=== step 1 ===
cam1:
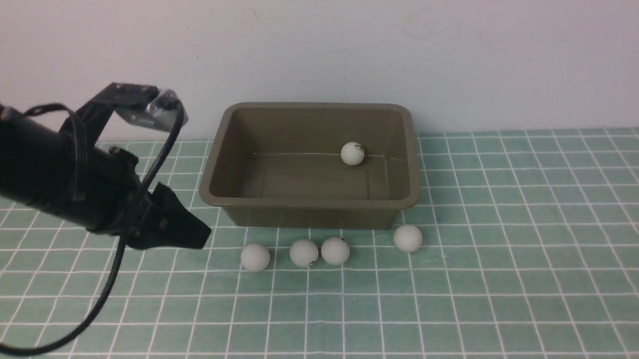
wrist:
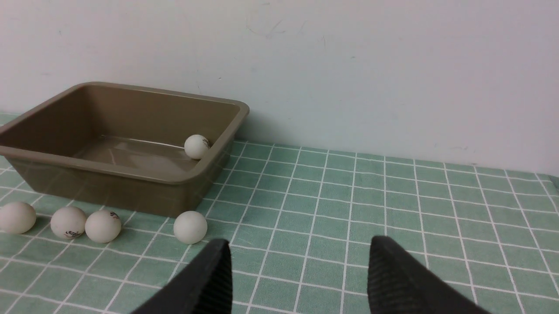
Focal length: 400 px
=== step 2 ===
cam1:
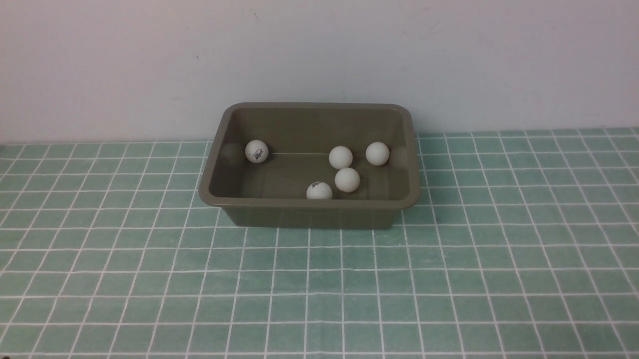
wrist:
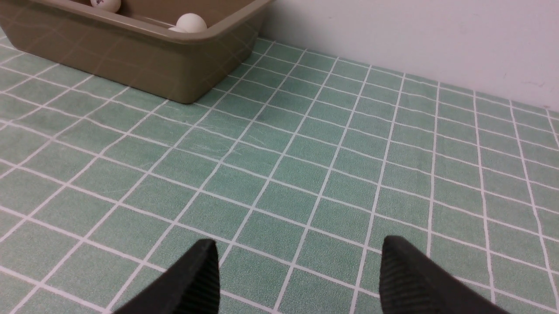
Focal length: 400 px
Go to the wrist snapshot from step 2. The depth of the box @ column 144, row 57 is 0.392 metres.
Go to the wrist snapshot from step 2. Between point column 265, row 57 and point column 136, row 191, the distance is 0.294 metres.
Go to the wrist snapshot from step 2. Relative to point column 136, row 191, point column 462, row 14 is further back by 0.175 metres.
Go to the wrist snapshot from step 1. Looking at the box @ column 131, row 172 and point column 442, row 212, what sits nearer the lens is the box @ column 131, row 172.
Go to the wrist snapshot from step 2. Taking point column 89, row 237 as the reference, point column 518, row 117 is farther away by 0.225 metres.
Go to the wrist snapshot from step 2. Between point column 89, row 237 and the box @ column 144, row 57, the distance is 0.191 metres.
